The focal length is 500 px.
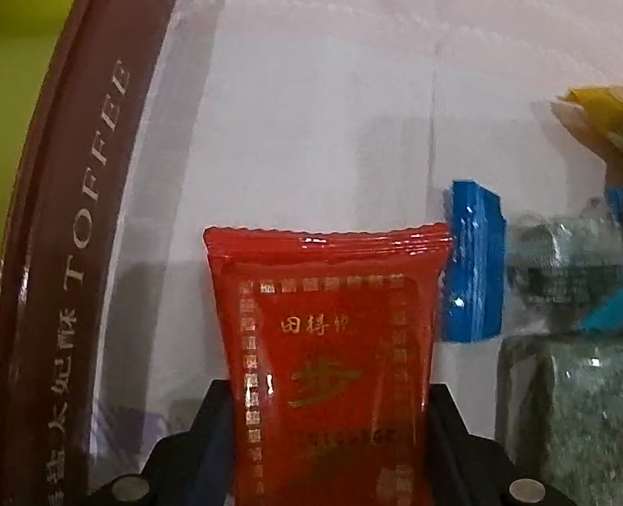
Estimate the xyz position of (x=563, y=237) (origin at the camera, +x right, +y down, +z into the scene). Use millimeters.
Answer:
(68, -5, 122)

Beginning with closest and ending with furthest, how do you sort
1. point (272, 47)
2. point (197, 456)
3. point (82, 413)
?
point (197, 456) < point (82, 413) < point (272, 47)

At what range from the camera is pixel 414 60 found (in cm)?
13.3

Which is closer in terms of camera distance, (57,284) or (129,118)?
(57,284)

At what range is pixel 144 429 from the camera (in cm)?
11.8

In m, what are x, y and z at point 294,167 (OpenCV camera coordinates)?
(-0.004, -0.022, 0.128)

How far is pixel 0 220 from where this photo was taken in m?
0.128

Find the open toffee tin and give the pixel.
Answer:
(82,234)

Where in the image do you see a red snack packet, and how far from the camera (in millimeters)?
[328,364], 105 millimeters

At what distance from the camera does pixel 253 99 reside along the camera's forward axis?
13.1 cm

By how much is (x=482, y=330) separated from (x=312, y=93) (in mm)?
77

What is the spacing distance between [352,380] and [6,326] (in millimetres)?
73

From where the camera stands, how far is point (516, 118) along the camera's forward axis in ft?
0.428

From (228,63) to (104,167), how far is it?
0.155 ft

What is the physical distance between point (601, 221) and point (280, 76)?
100 millimetres

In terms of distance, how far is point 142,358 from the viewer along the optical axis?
121mm

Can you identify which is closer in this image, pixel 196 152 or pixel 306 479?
pixel 306 479

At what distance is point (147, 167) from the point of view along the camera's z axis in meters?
0.129

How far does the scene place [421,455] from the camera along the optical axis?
10.2 centimetres
